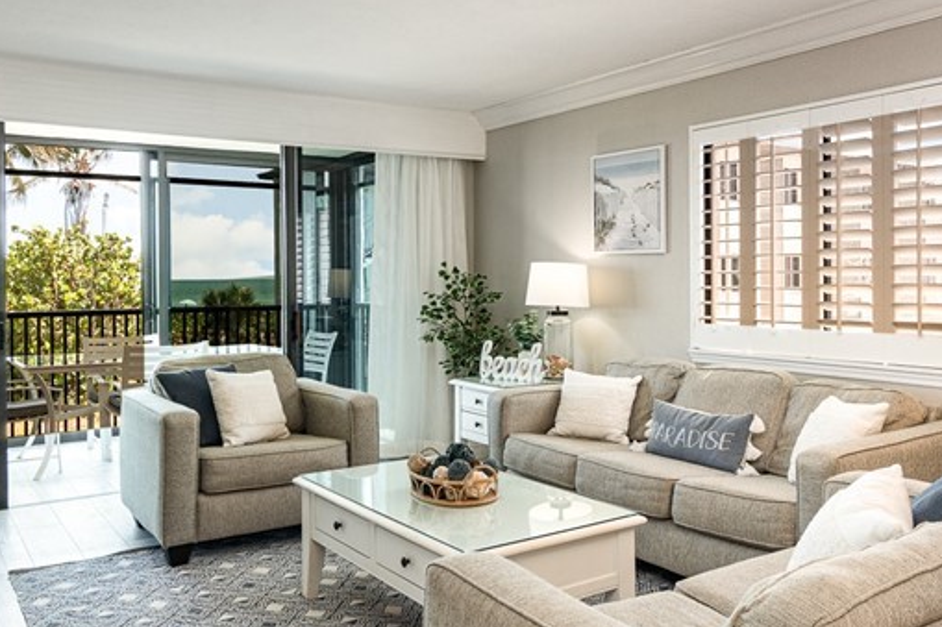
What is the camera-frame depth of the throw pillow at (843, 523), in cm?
201.0
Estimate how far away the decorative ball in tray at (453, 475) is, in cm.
315.2
